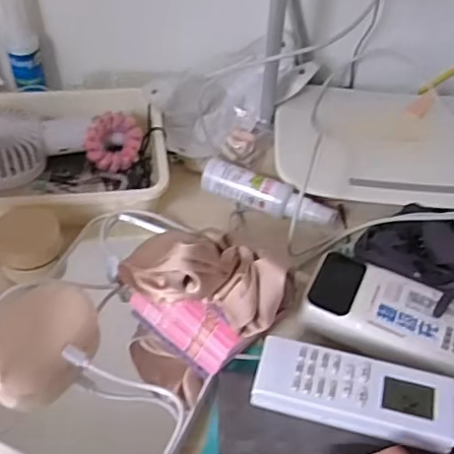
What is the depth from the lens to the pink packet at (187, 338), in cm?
40.7
